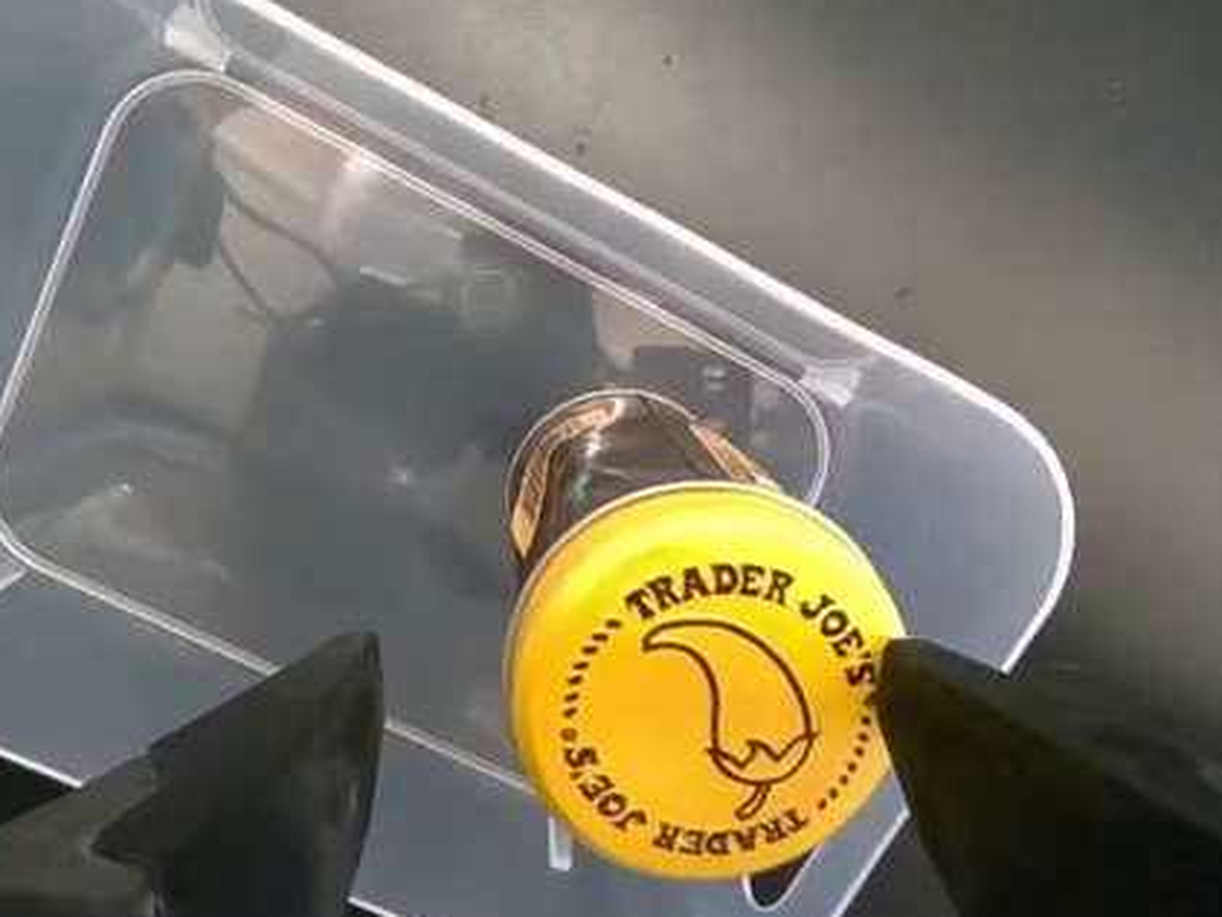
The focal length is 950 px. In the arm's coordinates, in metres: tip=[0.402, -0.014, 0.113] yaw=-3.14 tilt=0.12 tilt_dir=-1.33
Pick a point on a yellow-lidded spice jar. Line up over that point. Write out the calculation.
Yellow-lidded spice jar: pixel (706, 709)
Spot straight below the gripper: (648, 673)
Offset right in the image ≈ 0.007 m
Offset up in the image ≈ -0.004 m
Image right, in the arm's axes = (cos(yaw), sin(yaw)) = (cos(-3.14), sin(-3.14)) = (-1.000, -0.002)
Image up, in the arm's axes = (-sin(yaw), cos(yaw)) = (0.002, -1.000)
Move = offset right × image right + offset up × image up = 0.007 × (-1.000, -0.002) + (-0.004) × (0.002, -1.000) = (-0.007, 0.004) m
Target = tip + move = (0.402, -0.014) + (-0.007, 0.004) = (0.395, -0.010) m
Length of the move = √((-0.007)² + 0.004²) = 0.008 m
Lined up before moving (within 0.02 m)? 0.008 < 0.02, so yes
